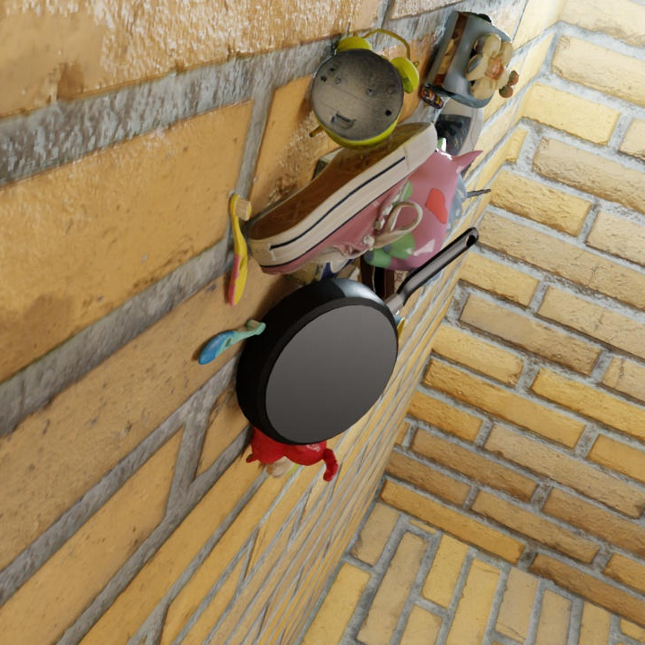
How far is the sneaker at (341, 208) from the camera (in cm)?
77.9
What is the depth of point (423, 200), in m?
1.012
